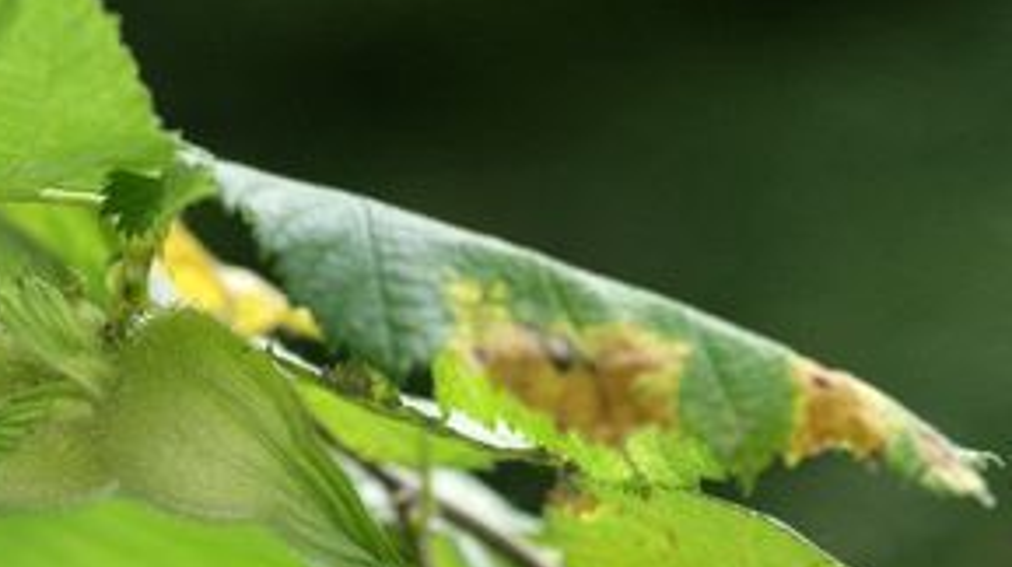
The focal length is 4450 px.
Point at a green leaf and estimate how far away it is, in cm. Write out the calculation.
Position in the image: (569, 341)
Edges: (225, 201), (982, 481)
Apparent size = sqrt((982 - 225)^2 + (481 - 201)^2) = 807 px
Actual size: about 7.8 cm
Depth = focal length * actual size / apparent size = 4450 * 7.8 / 807 = 43.0 cm
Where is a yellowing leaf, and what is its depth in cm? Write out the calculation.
Position in the image: (229, 288)
Edges: (166, 253), (316, 334)
Apparent size = sqrt((316 - 166)^2 + (334 - 253)^2) = 170 px
Actual size: about 2.0 cm
Depth = focal length * actual size / apparent size = 4450 * 2.0 / 170 = 52.4 cm
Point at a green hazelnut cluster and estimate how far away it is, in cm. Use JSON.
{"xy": [124, 425], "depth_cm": 40.9}
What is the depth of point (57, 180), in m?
0.406
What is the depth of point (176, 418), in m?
0.408
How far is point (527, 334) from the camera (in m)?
0.436
